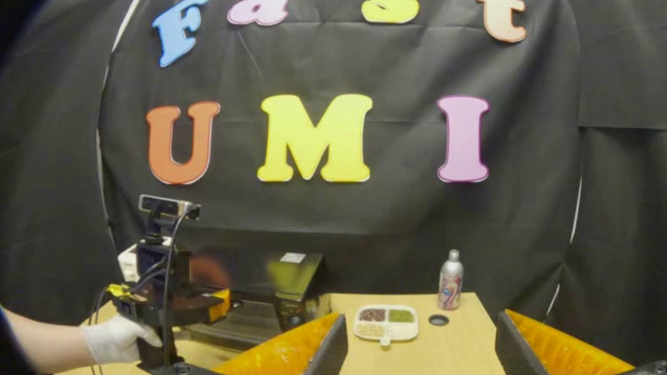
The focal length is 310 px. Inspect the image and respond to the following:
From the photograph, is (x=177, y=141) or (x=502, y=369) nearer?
(x=502, y=369)

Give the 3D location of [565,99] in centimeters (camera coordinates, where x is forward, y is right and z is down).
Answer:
(77.4, 78.9, -38.1)

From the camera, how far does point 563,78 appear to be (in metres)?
0.764

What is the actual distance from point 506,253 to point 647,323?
1.914 feet

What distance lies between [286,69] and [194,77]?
12.57 inches

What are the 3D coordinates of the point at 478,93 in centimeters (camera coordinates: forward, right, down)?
(84.5, 45.3, -36.2)

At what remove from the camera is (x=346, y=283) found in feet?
3.162

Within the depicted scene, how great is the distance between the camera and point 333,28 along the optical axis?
2.974ft

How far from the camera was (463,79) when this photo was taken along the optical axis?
2.826 ft

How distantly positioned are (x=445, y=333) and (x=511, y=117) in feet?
2.586

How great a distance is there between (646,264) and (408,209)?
0.778m

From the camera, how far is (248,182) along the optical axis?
946mm

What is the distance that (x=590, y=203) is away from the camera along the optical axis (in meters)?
0.729

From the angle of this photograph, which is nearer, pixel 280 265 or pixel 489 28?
pixel 280 265

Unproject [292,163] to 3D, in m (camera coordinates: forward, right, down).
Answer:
(0.963, -0.135, -0.089)

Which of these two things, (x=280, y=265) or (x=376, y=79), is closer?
(x=280, y=265)

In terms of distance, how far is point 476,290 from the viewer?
90.8cm

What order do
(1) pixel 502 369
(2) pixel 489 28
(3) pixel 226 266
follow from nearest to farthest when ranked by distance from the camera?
(1) pixel 502 369, (3) pixel 226 266, (2) pixel 489 28

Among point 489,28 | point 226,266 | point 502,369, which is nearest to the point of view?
point 502,369

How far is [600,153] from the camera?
68.0 centimetres

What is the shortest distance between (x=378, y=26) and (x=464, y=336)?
1.108 metres

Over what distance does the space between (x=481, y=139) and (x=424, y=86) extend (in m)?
0.272

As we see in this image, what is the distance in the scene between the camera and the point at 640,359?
345mm
